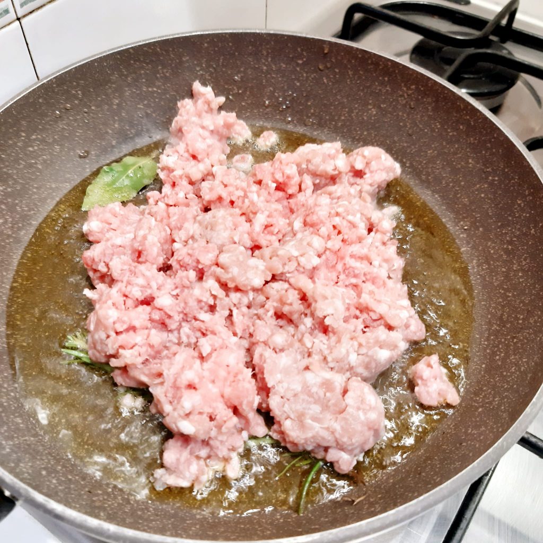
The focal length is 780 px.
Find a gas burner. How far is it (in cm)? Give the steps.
Position in the image: (469, 75)
Endpoints: (413, 47), (511, 87)
Span in pixels = sqrt((511 - 413)**2 + (87 - 47)**2) = 106 px
Physical span ~ 6.2 cm
Distance from the camera = focal length * physical span / span in pixels = 780 * 6.2 / 106 = 45.6 cm
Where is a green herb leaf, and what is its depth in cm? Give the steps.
Position in the image: (120, 181)
Endpoints: (81, 207), (155, 161)
Span in pixels = sqrt((155 - 81)**2 + (207 - 161)**2) = 87 px
Physical span ~ 4.5 cm
Distance from the camera = focal length * physical span / span in pixels = 780 * 4.5 / 87 = 40.3 cm
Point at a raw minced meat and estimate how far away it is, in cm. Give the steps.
Position in the image: (251, 297)
Endpoints: (208, 88), (284, 444)
Span in pixels = sqrt((284 - 208)**2 + (444 - 88)**2) = 364 px
Physical span ~ 16.2 cm
Distance from the camera = focal length * physical span / span in pixels = 780 * 16.2 / 364 = 34.7 cm
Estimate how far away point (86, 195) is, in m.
0.40
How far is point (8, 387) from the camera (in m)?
0.34
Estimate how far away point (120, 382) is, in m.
0.34
